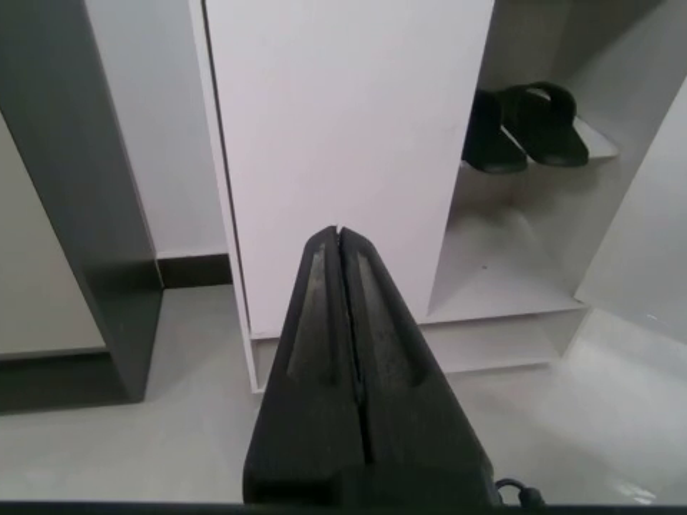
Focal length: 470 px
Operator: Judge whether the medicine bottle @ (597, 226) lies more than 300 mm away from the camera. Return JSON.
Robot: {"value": null}
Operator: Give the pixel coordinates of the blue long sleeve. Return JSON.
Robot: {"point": null}
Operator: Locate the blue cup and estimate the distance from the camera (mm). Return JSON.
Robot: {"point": null, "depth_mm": null}
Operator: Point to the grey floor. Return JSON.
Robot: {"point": [188, 358]}
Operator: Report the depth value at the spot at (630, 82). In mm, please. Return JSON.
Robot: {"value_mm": 479}
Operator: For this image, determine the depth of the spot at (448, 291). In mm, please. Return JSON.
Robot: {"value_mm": 581}
